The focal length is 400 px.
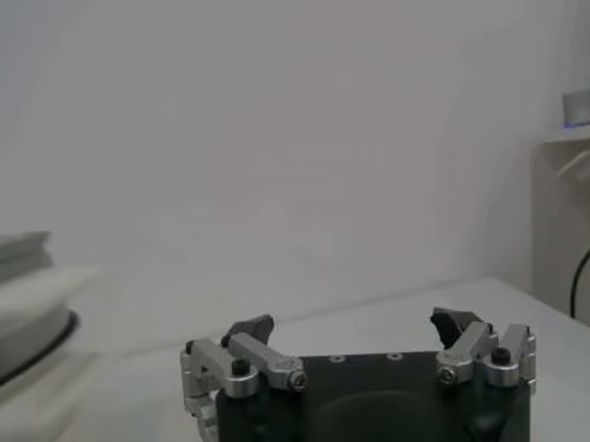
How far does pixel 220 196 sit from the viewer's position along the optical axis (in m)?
0.608

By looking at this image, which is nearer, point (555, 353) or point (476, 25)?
point (555, 353)

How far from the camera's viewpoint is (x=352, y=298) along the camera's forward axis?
2.097 ft

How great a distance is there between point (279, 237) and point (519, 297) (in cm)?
36.3

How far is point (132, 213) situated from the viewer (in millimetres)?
608

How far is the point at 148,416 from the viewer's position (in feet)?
1.456

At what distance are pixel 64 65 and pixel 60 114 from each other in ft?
0.219

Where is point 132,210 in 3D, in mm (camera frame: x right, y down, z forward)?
(-238, -15, 608)

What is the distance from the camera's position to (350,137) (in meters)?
0.600

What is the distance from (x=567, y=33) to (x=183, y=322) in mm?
758

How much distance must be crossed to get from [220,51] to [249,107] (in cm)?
8.6

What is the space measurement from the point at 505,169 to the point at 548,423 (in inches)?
17.14

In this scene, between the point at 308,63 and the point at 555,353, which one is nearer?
the point at 555,353

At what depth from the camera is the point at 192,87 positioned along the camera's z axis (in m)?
0.584

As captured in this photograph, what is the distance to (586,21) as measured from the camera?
58.6 cm

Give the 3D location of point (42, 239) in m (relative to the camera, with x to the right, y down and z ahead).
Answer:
(-0.181, 0.014, 0.301)

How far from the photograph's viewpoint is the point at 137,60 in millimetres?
577

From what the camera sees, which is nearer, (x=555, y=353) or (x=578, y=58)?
(x=555, y=353)

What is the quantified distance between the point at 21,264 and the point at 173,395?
275 millimetres

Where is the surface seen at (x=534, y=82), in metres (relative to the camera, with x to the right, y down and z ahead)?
(0.381, -0.221, 0.598)

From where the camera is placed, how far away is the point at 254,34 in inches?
22.62
